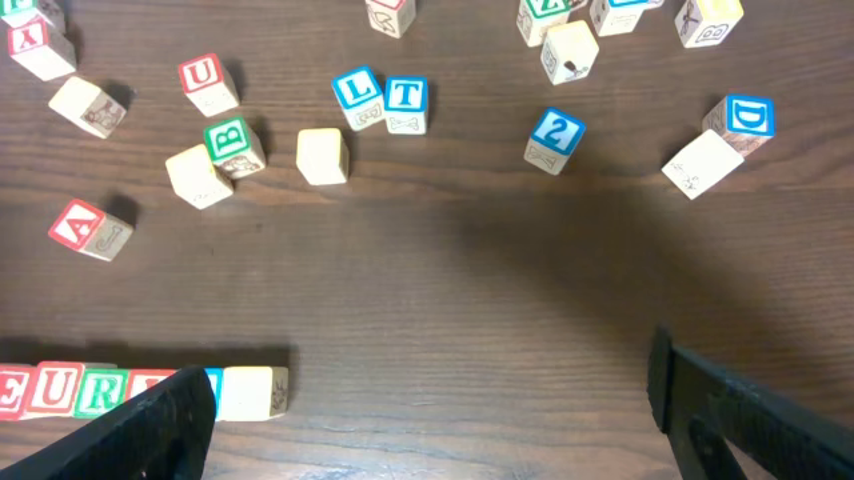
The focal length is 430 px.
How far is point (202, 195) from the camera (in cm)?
31.1
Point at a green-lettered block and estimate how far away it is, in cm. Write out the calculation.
Location: (232, 142)
Edge pixels: (223, 121), (245, 175)
Size in the image = √((245 - 223)² + (175 - 121)²) = 58 px
Actual size ≈ 4.1 cm
Depth = focal length · actual size / size in the image = 430 · 4.1 / 58 = 30.4 cm
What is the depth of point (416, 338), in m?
0.289
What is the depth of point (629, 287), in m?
0.291
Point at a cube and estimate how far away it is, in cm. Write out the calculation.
Location: (354, 86)
Edge pixels: (348, 72), (372, 124)
Size in the image = √((372 - 348)² + (124 - 72)²) = 57 px
Actual size ≈ 4.1 cm
Depth = focal length · actual size / size in the image = 430 · 4.1 / 57 = 30.9 cm
